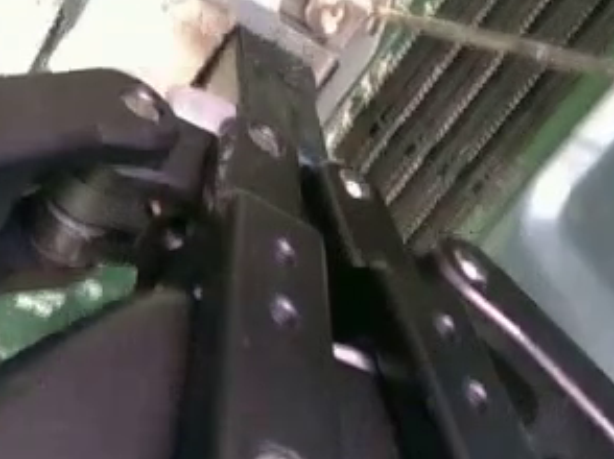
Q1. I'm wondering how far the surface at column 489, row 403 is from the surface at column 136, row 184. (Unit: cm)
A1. Taking depth into account, the surface at column 136, row 184 and the surface at column 489, row 403 are 5.0 centimetres apart.

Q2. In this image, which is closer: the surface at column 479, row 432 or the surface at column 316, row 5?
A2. Between the surface at column 316, row 5 and the surface at column 479, row 432, the nearer to the camera turns out to be the surface at column 479, row 432.

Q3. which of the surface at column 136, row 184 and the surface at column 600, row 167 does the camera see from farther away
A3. Ranking the surface at column 136, row 184 and the surface at column 600, row 167 by depth, the farther comes out as the surface at column 600, row 167.

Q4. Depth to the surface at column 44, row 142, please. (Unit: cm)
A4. Along the camera's viewing axis, the surface at column 44, row 142 is 9.4 centimetres out.

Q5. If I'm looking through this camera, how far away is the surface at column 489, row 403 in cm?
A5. The estimated depth of the surface at column 489, row 403 from the camera is 9.4 centimetres.

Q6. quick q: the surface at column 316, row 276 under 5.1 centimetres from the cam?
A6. Nope

